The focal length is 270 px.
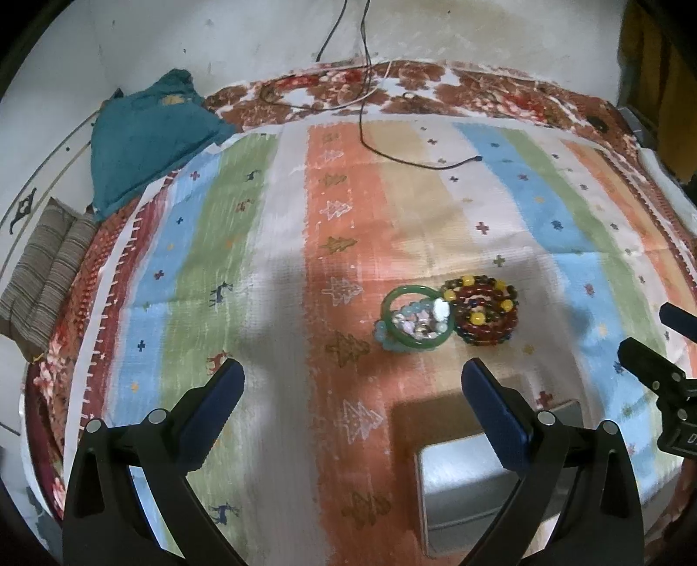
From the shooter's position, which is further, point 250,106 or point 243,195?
point 250,106

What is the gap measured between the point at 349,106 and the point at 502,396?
2.186 feet

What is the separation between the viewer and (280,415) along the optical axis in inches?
8.46

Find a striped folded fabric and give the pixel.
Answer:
[44, 279]

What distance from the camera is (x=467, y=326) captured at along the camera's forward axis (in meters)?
0.25

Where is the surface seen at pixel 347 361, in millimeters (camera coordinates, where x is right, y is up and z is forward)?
(-5, -68, 241)

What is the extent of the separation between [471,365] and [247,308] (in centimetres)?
23.9

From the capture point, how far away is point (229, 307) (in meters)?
0.28

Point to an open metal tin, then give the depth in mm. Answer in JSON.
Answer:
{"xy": [471, 488], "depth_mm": 167}

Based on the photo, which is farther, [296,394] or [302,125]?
[302,125]

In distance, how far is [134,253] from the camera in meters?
0.35

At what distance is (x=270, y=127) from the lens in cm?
50.9

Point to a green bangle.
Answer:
[414,320]

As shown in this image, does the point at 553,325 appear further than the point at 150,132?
No

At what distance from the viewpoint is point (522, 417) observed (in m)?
0.06

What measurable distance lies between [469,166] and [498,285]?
0.24 metres

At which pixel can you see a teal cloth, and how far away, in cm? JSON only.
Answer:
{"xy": [148, 135], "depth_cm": 44.2}

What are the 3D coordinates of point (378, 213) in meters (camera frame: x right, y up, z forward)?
(0.034, 0.097, 0.344)

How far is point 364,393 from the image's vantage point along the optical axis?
0.732 feet

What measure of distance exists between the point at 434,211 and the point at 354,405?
0.863ft

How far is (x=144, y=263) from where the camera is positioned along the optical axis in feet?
1.09

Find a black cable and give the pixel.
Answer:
(395, 160)
